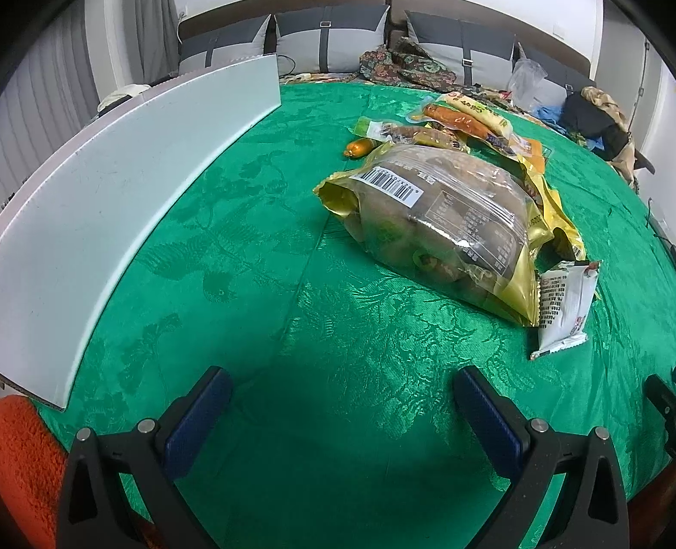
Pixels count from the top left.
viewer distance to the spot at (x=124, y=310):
13 cm.
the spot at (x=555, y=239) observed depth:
15 cm.
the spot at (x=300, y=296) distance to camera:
14 cm.
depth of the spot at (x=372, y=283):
14 cm.
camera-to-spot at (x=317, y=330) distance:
12 cm.
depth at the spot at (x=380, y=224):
12 cm.
